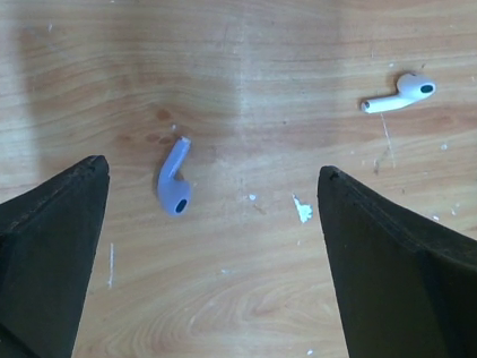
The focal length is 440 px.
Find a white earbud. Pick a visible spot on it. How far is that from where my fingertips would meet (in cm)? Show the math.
Where the fingertips would meet: pixel (209, 172), depth ~ 14.9 cm
White earbud: pixel (414, 87), depth ~ 19.7 cm
Ahead = object depth - fingertip depth = 19.7 - 14.9 = 4.8 cm
Right of the fingertips ~ 9.2 cm
Down from the fingertips ~ -3.2 cm
Straight-line distance = sqrt(ahead**2 + right**2 + down**2) = sqrt(4.8**2 + 9.2**2 + (-3.2)**2) = 10.9 cm
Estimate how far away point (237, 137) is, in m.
0.197
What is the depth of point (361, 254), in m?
0.105
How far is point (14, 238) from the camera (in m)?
0.083
